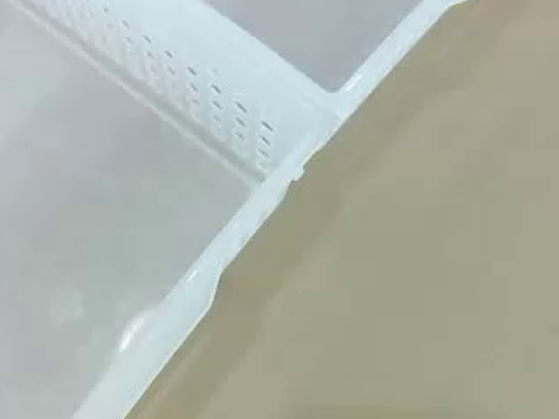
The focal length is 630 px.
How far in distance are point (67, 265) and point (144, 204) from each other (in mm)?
42

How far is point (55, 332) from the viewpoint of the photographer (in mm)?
254

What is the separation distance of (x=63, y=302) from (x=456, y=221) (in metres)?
0.173

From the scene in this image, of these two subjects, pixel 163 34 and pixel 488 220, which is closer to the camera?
pixel 163 34

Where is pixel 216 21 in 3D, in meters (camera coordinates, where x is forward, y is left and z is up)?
(0.212, 0.022, 0.064)

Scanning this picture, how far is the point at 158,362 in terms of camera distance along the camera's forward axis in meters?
0.190

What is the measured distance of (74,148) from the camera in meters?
0.278

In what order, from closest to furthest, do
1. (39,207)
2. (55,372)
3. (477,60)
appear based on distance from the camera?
(55,372) → (39,207) → (477,60)

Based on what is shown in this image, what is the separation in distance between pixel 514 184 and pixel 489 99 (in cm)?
4.4

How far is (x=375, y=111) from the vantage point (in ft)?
0.938

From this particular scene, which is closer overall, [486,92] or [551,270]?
[551,270]

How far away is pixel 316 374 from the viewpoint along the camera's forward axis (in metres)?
0.253

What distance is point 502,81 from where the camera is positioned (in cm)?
29.2

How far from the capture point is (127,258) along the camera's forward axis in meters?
0.264

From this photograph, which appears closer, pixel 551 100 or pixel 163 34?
pixel 163 34

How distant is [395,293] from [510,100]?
0.111m

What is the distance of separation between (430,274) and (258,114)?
10.1cm

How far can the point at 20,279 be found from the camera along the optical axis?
0.261m

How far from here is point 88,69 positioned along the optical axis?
0.290 meters

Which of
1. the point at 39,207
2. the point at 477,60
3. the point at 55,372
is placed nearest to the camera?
the point at 55,372

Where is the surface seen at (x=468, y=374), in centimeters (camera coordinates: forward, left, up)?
(25.4, -7.9, -6.9)

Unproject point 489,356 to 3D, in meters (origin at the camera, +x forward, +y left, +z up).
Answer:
(0.256, -0.089, -0.062)

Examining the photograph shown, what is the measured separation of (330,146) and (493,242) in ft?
0.275
